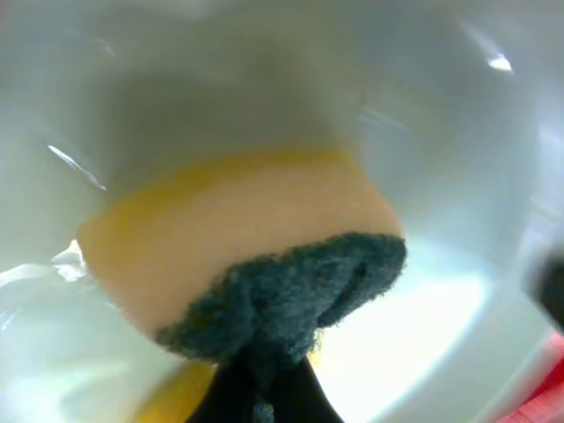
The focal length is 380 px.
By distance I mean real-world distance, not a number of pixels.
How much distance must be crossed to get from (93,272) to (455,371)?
0.424 ft

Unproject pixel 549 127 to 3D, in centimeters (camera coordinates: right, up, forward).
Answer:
(7.4, 2.3, 10.7)

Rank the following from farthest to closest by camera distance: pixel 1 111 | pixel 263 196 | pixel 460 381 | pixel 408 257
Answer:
pixel 460 381, pixel 408 257, pixel 263 196, pixel 1 111

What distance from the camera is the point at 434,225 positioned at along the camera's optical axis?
0.106 m

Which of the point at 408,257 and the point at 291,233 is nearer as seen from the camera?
the point at 291,233

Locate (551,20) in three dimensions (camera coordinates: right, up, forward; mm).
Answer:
(65, 46, 94)

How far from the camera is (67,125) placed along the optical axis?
64 millimetres

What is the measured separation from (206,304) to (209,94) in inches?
1.61

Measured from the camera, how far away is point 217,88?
0.071m

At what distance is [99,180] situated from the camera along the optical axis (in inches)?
2.84

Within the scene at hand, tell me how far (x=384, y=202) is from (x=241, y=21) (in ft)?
0.177

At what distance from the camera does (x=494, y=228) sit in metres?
0.115

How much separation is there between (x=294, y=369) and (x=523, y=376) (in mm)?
153

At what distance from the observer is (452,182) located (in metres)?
0.102

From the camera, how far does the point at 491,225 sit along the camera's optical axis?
11.4cm

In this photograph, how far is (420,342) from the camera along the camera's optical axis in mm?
125

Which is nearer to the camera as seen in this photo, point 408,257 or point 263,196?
point 263,196
